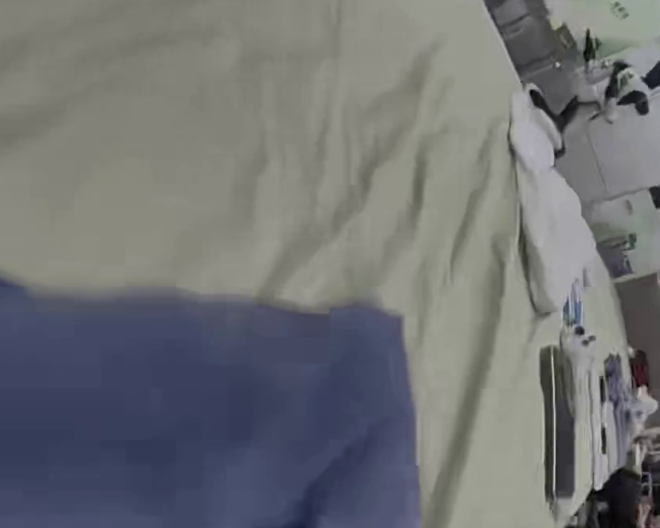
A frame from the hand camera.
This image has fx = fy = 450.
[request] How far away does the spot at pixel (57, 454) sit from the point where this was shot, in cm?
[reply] It's about 7.8 centimetres away.
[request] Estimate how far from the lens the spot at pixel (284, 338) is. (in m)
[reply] Estimated at 0.139 metres.
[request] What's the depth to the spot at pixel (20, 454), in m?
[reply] Somewhere near 0.072 metres.
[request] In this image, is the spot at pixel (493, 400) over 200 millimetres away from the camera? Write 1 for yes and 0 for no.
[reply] 1
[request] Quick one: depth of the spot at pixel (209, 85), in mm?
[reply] I'd estimate 181 millimetres.
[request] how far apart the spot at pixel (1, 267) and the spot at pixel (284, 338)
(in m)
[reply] That's roughly 0.087 metres.
